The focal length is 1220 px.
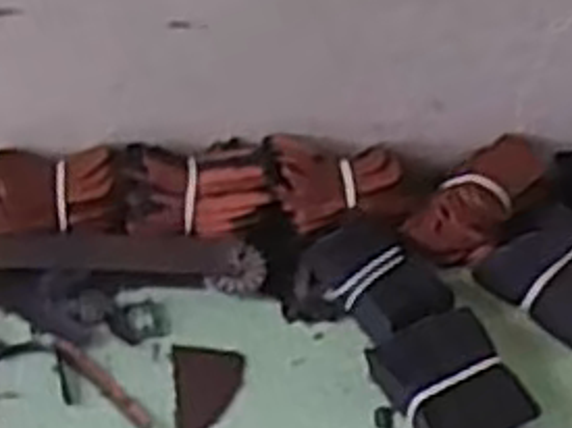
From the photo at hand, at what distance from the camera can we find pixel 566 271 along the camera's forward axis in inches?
25.74

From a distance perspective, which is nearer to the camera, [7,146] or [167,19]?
[167,19]

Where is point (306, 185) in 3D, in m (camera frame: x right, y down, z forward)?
(0.011, -0.015, 0.651)

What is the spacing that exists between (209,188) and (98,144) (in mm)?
64

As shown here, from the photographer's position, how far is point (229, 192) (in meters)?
0.650

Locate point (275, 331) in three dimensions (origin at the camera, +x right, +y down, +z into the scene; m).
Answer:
(-0.006, 0.062, 0.638)

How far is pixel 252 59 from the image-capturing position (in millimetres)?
612

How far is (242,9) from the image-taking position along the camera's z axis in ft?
1.924

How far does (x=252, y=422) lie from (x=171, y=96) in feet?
0.565

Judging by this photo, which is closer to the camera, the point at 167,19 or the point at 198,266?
the point at 167,19

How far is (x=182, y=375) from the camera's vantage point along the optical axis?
0.619m

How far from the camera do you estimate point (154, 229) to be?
2.122ft

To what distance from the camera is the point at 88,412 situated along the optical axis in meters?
0.598

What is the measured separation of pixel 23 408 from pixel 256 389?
11.7 cm

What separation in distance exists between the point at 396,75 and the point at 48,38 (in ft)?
0.588

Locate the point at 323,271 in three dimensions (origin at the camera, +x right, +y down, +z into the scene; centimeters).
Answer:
(2.0, 3.1, 65.5)

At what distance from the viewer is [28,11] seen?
1.859ft

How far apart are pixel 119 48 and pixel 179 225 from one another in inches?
4.07

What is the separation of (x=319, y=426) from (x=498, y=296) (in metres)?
0.128

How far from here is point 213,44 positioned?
23.63 inches
